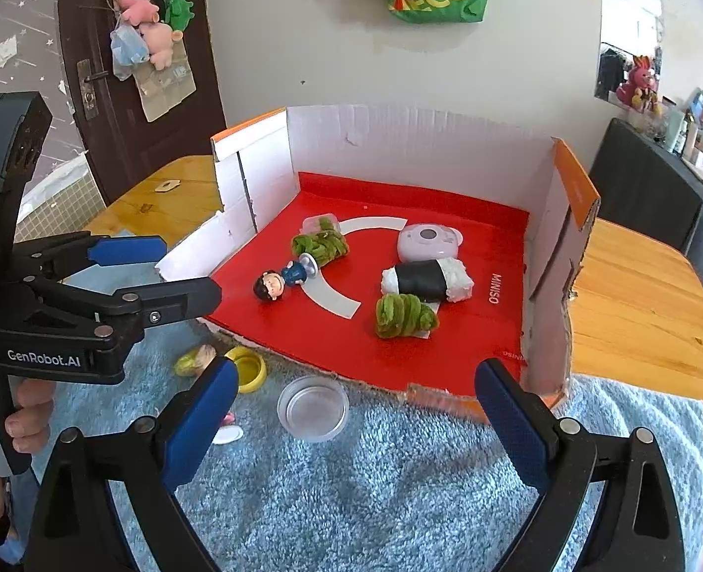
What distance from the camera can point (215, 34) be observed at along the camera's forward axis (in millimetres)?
1038

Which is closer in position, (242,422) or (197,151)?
(242,422)

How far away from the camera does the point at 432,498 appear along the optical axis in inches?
5.07

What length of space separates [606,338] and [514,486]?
15.1cm

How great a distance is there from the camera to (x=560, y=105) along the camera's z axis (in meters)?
0.79

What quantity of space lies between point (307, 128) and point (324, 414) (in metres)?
0.28

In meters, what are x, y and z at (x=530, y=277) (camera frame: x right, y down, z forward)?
(0.151, -0.007, 0.227)

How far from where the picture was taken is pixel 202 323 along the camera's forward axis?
8.78 inches

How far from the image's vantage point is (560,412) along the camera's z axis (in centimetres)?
14.6

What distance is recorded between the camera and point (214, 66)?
3.870 feet

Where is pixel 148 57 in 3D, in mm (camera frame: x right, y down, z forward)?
(-782, -858, 726)

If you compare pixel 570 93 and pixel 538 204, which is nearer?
pixel 538 204

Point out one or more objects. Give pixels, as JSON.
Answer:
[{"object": "clear plastic cup", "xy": [314, 408]}]

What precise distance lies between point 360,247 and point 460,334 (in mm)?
123

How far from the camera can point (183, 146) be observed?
4.069ft

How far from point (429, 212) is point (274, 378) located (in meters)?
0.22

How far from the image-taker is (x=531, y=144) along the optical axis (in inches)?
8.29

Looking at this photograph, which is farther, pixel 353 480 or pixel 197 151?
pixel 197 151
